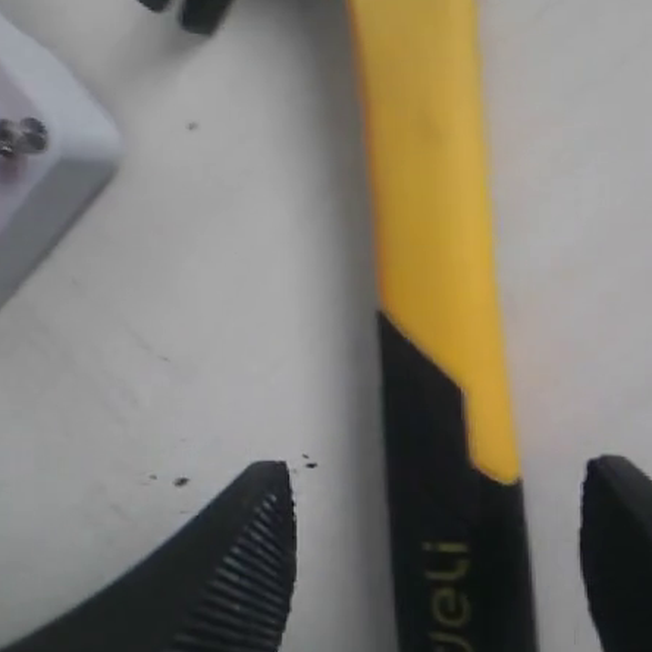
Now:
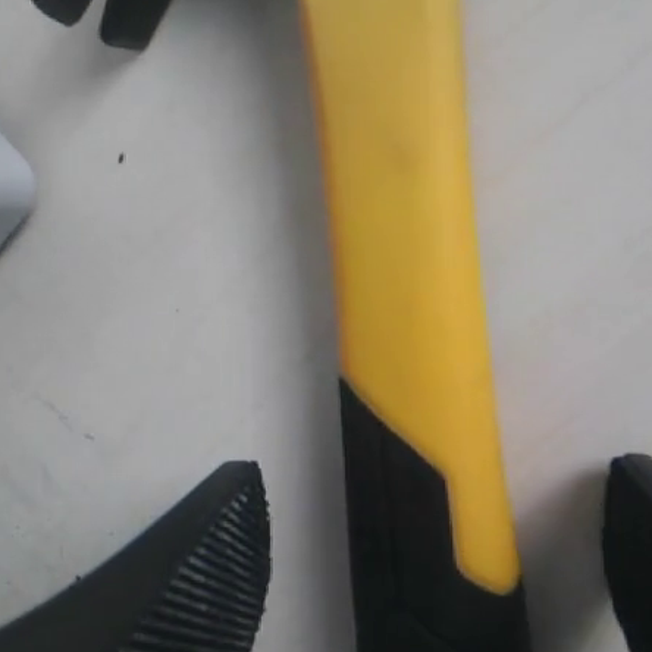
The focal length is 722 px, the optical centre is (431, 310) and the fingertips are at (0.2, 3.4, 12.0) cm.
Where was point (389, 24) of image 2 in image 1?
[421, 24]
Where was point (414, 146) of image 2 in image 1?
[440, 122]
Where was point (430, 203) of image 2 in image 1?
[453, 169]
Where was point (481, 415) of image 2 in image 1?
[492, 344]
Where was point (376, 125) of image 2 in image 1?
[409, 105]
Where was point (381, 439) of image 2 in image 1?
[413, 361]
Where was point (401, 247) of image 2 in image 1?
[429, 204]
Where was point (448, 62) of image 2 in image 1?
[468, 56]
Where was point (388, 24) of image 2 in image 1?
[420, 24]
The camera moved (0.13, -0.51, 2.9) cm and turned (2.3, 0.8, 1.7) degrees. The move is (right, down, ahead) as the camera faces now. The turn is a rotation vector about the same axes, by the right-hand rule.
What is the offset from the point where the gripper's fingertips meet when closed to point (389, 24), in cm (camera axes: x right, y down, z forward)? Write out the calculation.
In image 1: (421, 24)
Lens distortion: small
Without the rotation = (421, 24) rotated by (-2.3, -0.8, -1.7) degrees = (403, 57)
Disparity in y = 57 − 24 = 33 px
Pixels from centre = 57 − 310 = -253 px
Depth = (focal length × move down − pixels from centre × move ahead) / disparity = (722 × (-0.51) − (-253) × 2.9) / 33 = (-368.22 − (-733.7)) / 33 = 365.48 / 33 = 11.1 cm
Right of the camera = (x − centre x) × depth / focal length = (389 − 431) × 11.1 / 722 = -0.6 cm
Down from the camera = (y − centre y) × depth / focal length = (24 − 310) × 11.1 / 722 = -4.4 cm
From the fingertips = (right, down, depth) − fingertips = (-0.6, -4.4, 11.1) − (0.2, 3.4, 12.0) = (-0.8, -7.8, -0.9) cm
Between the fingers? no
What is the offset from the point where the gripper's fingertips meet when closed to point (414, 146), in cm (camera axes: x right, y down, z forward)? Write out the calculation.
In image 1: (440, 122)
Lens distortion: small
Without the rotation = (440, 122) rotated by (-2.3, -0.8, -1.7) degrees = (425, 153)
Disparity in x = 425 − 414 = 11 px
Pixels from centre = 425 − 431 = -6 px
Depth = (focal length × move right − pixels from centre × move ahead) / disparity = (722 × 0.13 − (-6) × 2.9) / 11 = (93.86 − (-17.4)) / 11 = 111.26 / 11 = 10.1 cm
Right of the camera = (x − centre x) × depth / focal length = (414 − 431) × 10.1 / 722 = -0.2 cm
Down from the camera = (y − centre y) × depth / focal length = (146 − 310) × 10.1 / 722 = -2.3 cm
From the fingertips = (right, down, depth) − fingertips = (-0.2, -2.3, 10.1) − (0.2, 3.4, 12.0) = (-0.4, -5.7, -1.9) cm
Between the fingers? no
